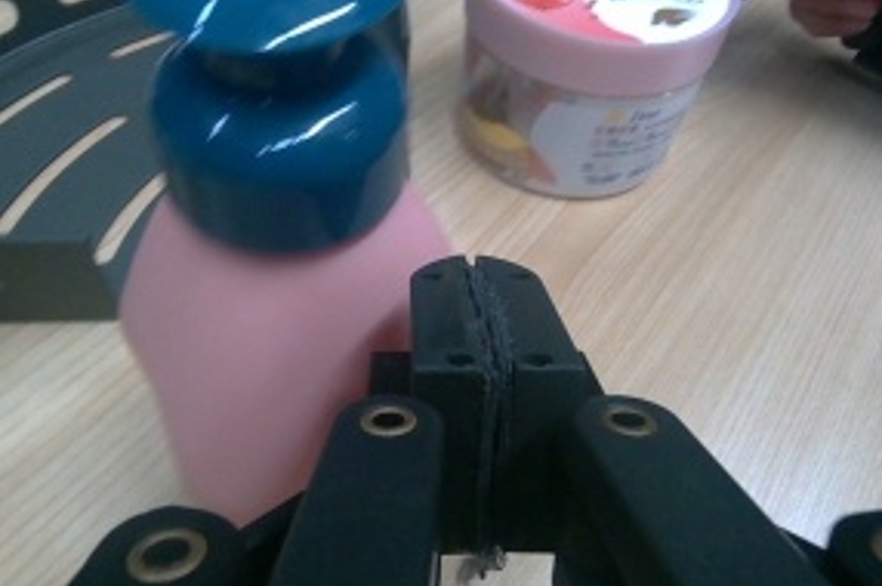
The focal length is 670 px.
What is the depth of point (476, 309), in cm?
9.7
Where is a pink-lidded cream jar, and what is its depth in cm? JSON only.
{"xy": [599, 1], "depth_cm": 22.6}
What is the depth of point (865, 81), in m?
0.331
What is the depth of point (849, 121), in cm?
31.0
